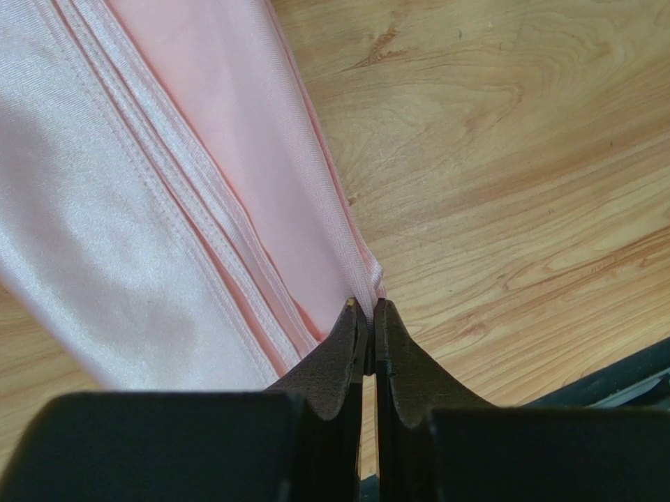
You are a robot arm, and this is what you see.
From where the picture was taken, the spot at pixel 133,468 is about 31 mm away.
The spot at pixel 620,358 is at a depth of 252 mm.
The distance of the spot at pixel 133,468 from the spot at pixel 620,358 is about 290 mm.
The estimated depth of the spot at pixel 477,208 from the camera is 218 mm.
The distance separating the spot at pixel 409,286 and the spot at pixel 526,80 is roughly 113 mm.
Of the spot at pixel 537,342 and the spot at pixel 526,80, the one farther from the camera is the spot at pixel 537,342.
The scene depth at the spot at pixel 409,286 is 223 mm.
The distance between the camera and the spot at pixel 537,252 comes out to 228 mm.
